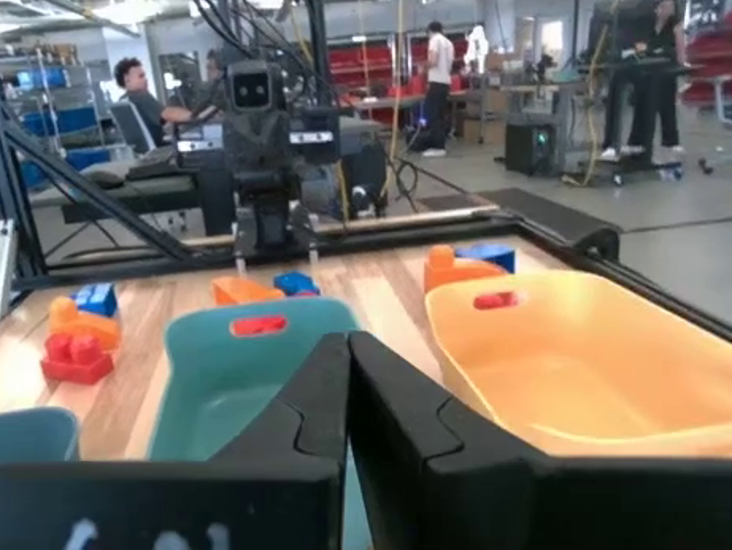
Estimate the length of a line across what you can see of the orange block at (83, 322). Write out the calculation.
Physical span ≈ 7.2 cm
Endpoints: (50, 313), (119, 332)
Apparent span = √((119 − 50)² + (332 − 313)²) = 72 px
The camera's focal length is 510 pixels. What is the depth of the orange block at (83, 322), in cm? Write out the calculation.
Distance = focal length × physical span / apparent span = 510 × 7.2 / 72 = 51.0 cm
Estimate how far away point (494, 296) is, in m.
0.422
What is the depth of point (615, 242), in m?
0.637
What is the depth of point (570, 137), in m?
4.365
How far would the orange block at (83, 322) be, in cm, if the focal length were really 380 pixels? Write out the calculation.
Distance = focal length × physical span / apparent span = 380 × 7.2 / 72 = 38.0 cm
